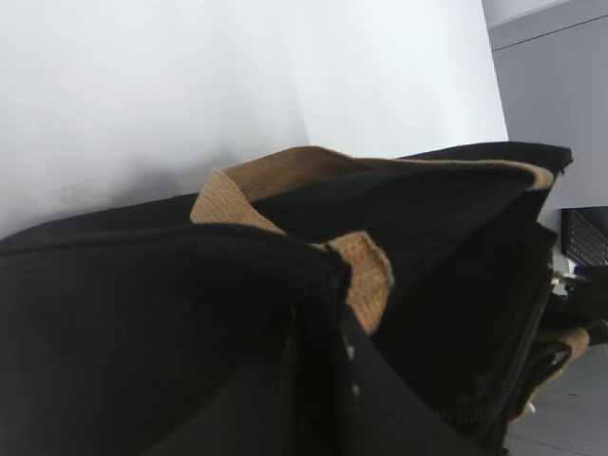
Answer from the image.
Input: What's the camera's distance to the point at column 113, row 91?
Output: 0.216 m
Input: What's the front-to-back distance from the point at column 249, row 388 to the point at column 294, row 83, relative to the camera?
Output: 0.228 m
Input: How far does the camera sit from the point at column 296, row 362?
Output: 0.092 m
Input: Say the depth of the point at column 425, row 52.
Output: 0.437 m
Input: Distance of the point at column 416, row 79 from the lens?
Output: 0.422 m
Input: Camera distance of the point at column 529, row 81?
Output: 0.828 m
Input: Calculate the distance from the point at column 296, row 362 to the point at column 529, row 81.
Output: 0.876 m
